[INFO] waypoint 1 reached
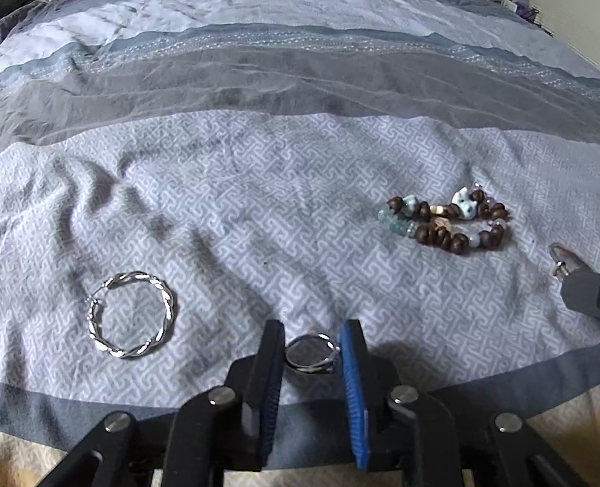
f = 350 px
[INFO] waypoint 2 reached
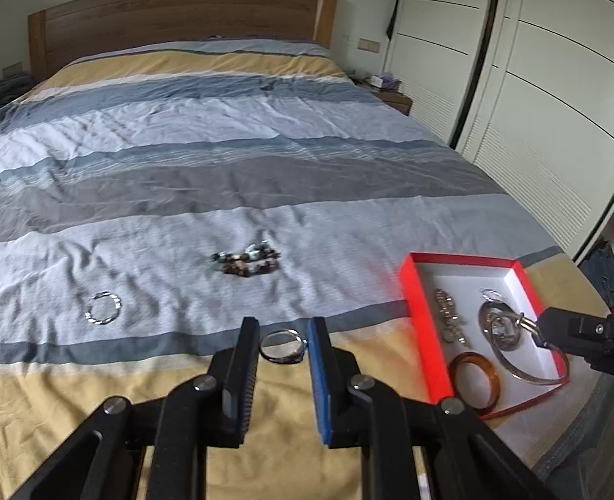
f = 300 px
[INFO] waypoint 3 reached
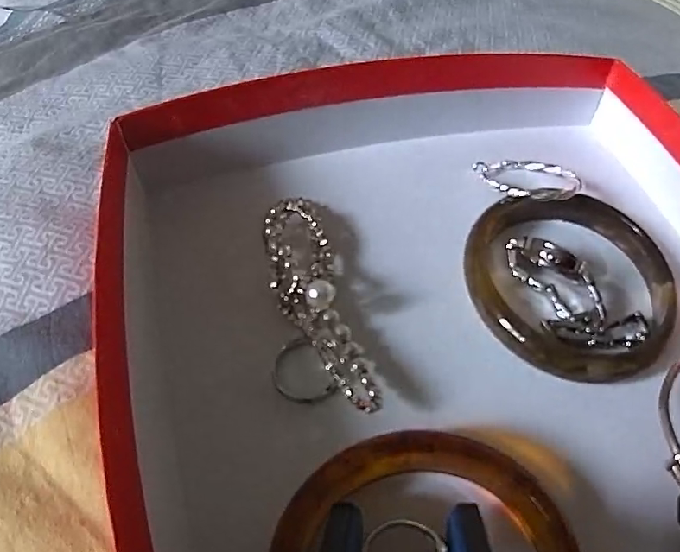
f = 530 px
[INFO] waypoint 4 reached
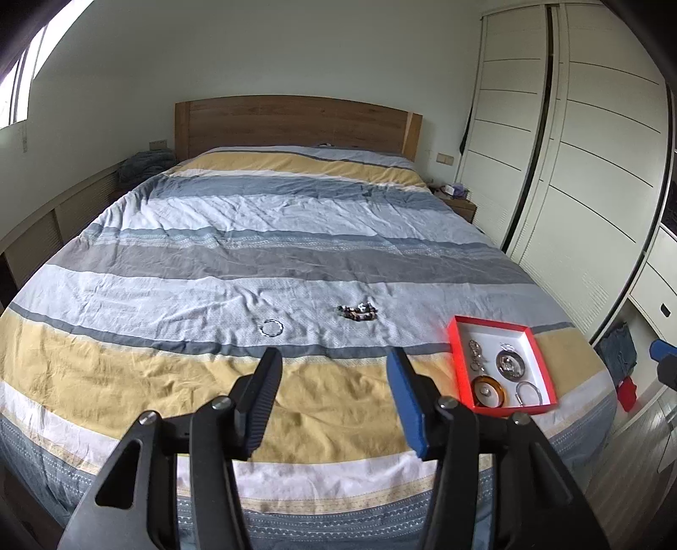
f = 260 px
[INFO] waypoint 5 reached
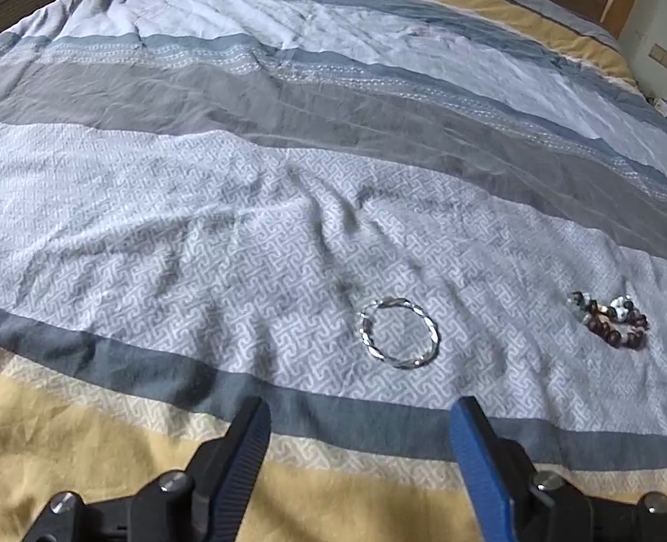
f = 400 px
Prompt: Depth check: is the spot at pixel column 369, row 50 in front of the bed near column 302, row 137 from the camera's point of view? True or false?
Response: False

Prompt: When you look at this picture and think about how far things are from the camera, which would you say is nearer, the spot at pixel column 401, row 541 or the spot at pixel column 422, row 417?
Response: The spot at pixel column 401, row 541

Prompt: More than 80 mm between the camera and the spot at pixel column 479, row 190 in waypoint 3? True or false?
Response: True

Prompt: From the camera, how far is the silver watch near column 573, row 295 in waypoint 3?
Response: About 158 mm

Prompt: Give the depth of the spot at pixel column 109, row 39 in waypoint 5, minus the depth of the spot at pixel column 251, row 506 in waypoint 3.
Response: 321 mm

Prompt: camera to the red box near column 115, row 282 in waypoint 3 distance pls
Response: About 132 mm

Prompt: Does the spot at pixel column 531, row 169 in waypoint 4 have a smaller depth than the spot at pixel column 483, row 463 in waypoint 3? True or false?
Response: False

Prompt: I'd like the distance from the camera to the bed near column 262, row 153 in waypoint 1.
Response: About 196 mm

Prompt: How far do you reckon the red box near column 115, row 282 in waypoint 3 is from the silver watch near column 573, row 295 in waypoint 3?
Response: About 136 mm

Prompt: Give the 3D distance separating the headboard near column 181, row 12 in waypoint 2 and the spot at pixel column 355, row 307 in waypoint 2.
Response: About 1736 mm

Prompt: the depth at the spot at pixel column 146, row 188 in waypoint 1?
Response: About 178 mm

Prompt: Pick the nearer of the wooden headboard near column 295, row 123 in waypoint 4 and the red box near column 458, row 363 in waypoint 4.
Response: The red box

